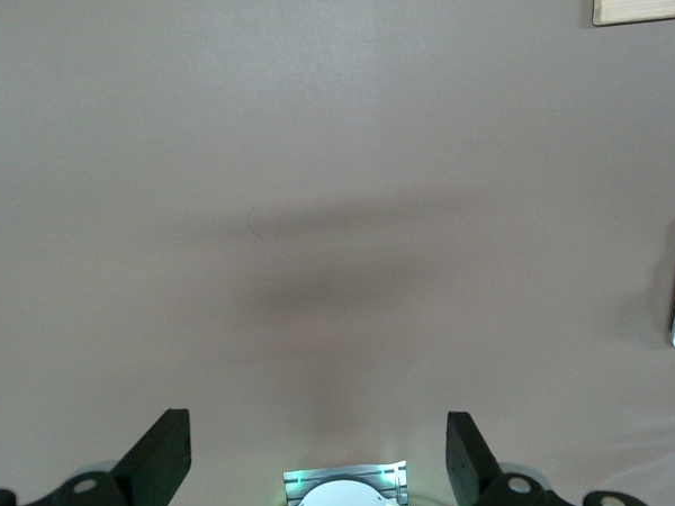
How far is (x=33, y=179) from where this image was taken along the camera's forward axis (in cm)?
53.7

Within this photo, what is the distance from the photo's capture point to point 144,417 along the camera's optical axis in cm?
65.0

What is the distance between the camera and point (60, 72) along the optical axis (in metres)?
0.50

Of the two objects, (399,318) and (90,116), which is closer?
(90,116)

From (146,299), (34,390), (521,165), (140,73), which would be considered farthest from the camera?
(34,390)

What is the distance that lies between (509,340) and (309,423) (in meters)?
0.32

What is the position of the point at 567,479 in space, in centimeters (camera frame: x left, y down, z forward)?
(-38.1, 37.6, 70.4)

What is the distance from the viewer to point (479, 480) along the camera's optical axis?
0.368 feet

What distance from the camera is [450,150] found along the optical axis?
0.53m

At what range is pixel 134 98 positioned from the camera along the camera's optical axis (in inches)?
20.03

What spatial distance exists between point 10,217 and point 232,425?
408mm

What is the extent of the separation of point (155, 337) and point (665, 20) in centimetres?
74.5

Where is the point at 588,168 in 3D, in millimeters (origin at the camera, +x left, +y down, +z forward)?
(-318, -108, 541)

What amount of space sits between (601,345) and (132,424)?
705mm

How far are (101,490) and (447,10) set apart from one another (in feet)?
1.75

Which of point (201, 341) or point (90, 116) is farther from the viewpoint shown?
point (201, 341)

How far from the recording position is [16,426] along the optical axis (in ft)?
2.14

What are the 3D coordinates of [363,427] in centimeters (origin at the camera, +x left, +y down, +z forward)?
(-4.1, 26.8, 66.3)

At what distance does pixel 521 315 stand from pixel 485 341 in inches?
2.45

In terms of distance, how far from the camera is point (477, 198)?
0.55 m

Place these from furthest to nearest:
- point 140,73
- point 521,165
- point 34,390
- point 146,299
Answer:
1. point 34,390
2. point 146,299
3. point 521,165
4. point 140,73

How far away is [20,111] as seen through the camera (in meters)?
0.51

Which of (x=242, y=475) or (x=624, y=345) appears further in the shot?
(x=242, y=475)
